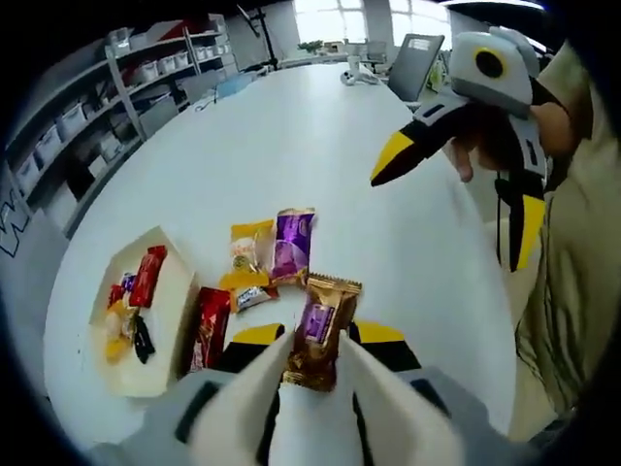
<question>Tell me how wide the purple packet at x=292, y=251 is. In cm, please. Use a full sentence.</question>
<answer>The purple packet at x=292, y=251 is approximately 3 centimeters in width.</answer>
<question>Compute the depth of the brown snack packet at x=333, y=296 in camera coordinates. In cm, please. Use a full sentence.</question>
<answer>From where the picture was taken, the brown snack packet at x=333, y=296 is about 14 centimeters away.</answer>
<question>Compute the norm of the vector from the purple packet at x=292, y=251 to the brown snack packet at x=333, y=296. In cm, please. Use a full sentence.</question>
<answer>Going straight from the purple packet at x=292, y=251 to the brown snack packet at x=333, y=296 covers 5 centimeters.</answer>
